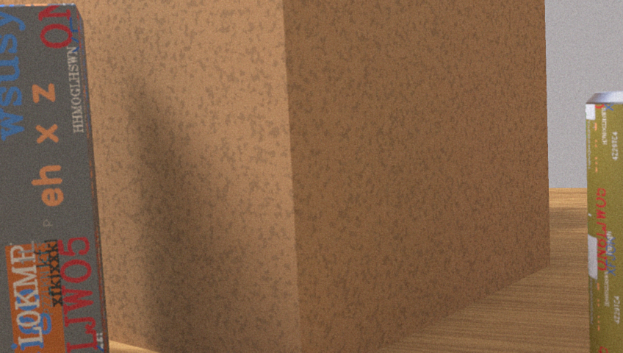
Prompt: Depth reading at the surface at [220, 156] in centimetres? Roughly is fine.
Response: Looks like 40 centimeters.

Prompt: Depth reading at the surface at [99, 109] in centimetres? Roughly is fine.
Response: Looks like 46 centimeters.

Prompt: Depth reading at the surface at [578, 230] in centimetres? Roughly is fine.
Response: Looks like 75 centimeters.

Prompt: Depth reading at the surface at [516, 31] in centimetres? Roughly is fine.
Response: Looks like 56 centimeters.

